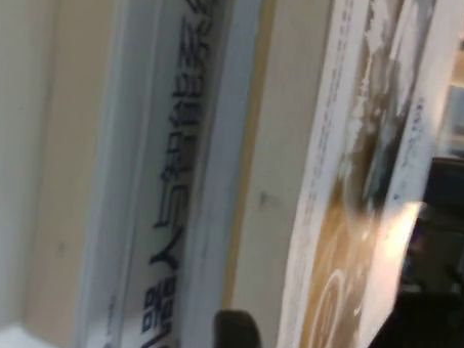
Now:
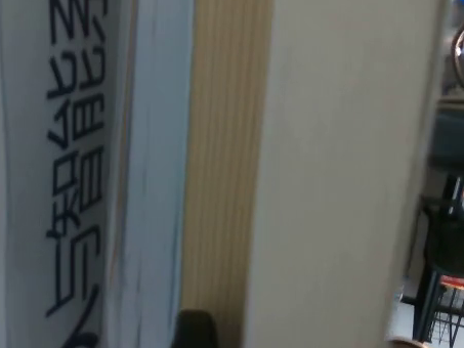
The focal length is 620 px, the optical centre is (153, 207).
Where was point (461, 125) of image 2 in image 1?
out of view
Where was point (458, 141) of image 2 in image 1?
[463, 204]
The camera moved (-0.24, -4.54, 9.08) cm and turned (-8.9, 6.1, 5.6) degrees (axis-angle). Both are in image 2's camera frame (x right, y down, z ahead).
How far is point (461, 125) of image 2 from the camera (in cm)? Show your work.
In image 1: out of view, so can't triangulate
Depth ~ 28.6 cm
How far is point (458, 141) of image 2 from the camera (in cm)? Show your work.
In image 1: (463, 204)
Lens distortion: small
Without the rotation = (463, 204) rotated by (8.9, -6.1, -5.6) degrees = (382, 83)
Disparity in x = 382 - 458 = -76 px
Pixels from centre = 382 - 153 = 229 px
Depth = (focal length * move right - pixels from centre * move ahead) / disparity = (620 * (-0.24) - 229 * 9.08) / (-76) = (-148.8 - 2079.32) / (-76) = -2228.12 / (-76) = 29.3 cm
